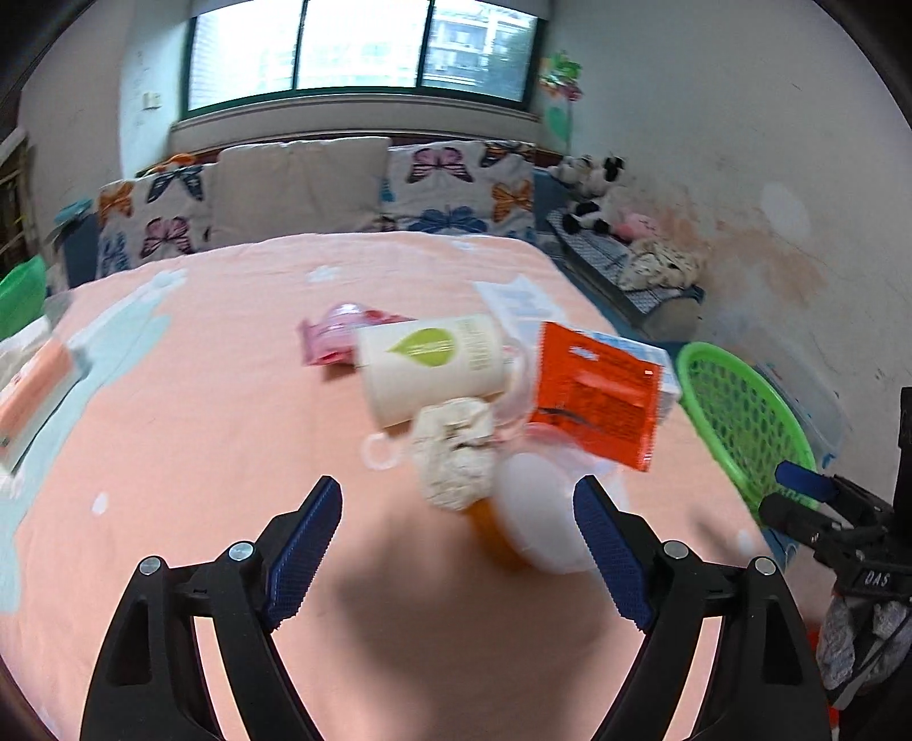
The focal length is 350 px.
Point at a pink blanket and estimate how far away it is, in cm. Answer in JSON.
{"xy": [413, 639], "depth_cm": 14.2}
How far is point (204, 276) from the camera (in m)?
0.369
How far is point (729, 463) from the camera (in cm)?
23.6
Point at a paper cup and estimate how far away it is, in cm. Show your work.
Pixel: (413, 366)
Edge pixels: (362, 378), (504, 360)
Apparent span = sqrt((504 - 362)^2 + (378 - 360)^2) = 143 px
Physical span ≈ 8.1 cm
Depth = focal length * physical span / apparent span = 350 * 8.1 / 143 = 19.8 cm
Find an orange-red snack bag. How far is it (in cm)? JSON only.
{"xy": [597, 392], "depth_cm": 23.3}
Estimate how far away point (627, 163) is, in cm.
101.5
